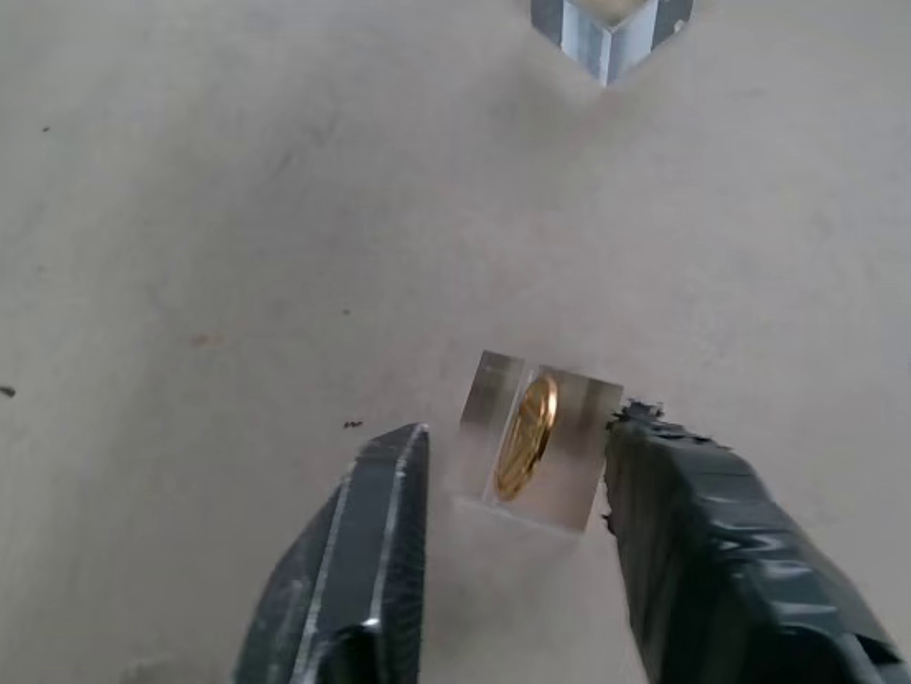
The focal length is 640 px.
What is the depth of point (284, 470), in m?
0.133
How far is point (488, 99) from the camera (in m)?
0.162
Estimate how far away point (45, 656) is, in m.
0.125
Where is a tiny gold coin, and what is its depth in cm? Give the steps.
Pixel: (531, 427)
Edge pixels: (506, 499), (547, 376)
Size in pixels = √((547 - 506)² + (499 - 376)²) = 130 px
Physical size ≈ 2.3 cm
Distance = focal length × physical size / size in pixels = 640 × 2.3 / 130 = 11.3 cm
